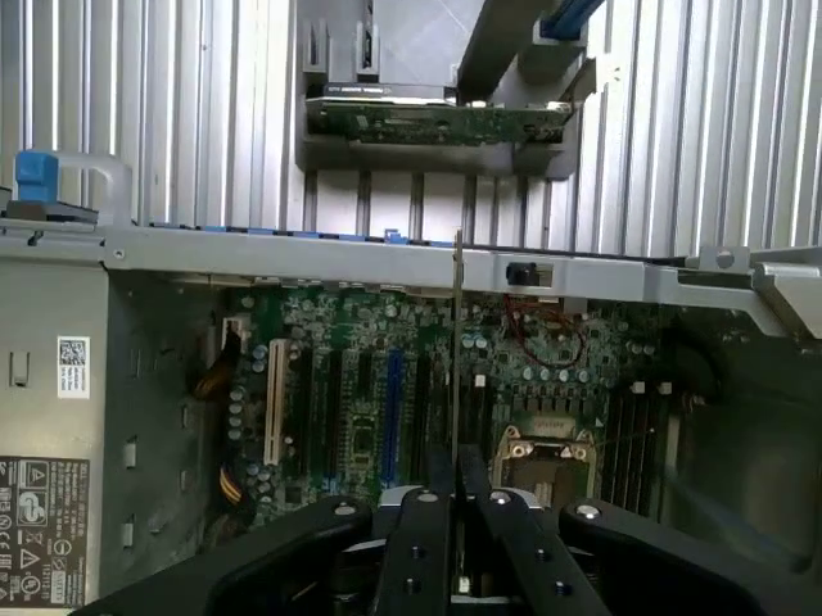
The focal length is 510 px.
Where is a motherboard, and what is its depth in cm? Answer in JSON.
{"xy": [341, 398], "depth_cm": 36.0}
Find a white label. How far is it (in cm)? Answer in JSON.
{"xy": [72, 347], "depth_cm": 20.5}
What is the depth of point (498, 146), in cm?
36.8
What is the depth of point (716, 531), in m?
0.32
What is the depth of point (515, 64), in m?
0.37
